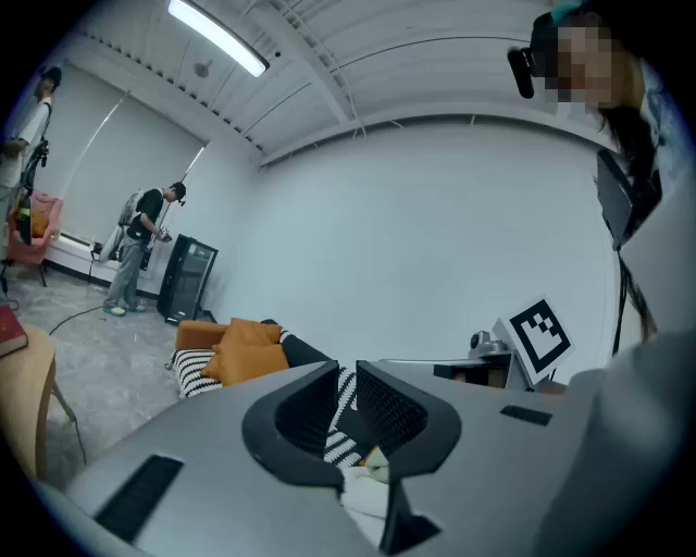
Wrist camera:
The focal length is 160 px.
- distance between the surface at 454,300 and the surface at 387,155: 4 ft
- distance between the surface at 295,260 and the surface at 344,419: 4 ft
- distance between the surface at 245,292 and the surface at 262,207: 4 ft
